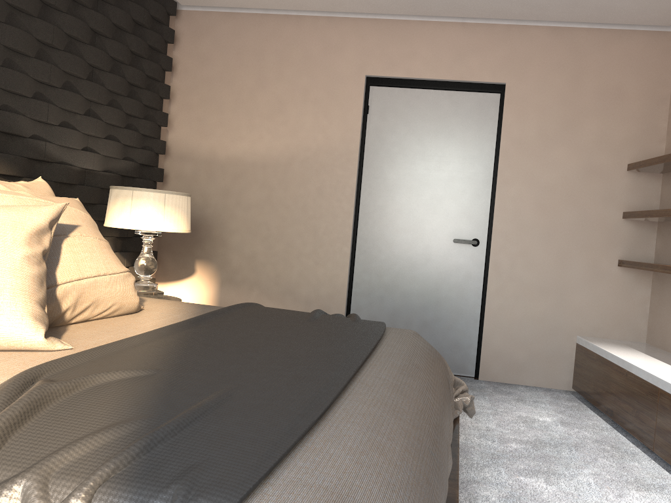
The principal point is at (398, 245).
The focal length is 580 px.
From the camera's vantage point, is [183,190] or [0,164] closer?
[0,164]

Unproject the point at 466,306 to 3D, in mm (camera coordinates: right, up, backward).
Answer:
(486, -438, -4128)

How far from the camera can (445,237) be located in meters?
4.14

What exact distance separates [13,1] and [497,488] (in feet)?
10.1

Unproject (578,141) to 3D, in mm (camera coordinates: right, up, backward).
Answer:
(1235, 720, -3965)

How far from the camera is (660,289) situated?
3.79 meters

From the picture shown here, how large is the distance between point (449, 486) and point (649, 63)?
332 cm

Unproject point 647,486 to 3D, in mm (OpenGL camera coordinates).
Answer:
(1066, -1032, -2472)

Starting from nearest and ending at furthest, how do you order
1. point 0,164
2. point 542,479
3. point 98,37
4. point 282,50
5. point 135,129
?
point 542,479 → point 0,164 → point 98,37 → point 135,129 → point 282,50

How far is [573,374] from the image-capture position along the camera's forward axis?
3982 millimetres

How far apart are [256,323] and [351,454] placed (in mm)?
972

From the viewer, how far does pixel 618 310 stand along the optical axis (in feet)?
12.9

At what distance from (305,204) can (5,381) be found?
3160 millimetres

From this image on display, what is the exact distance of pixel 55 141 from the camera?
3.08m

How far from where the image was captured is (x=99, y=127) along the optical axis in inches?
134

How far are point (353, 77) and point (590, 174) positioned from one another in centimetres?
180

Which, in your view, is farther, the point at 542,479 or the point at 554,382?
the point at 554,382

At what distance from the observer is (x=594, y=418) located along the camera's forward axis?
3397 millimetres

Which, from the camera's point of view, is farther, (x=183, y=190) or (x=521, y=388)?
(x=183, y=190)

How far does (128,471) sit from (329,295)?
331cm

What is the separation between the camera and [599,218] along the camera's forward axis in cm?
395

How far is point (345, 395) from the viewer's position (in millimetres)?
1387

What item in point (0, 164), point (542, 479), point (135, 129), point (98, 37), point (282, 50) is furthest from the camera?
point (282, 50)
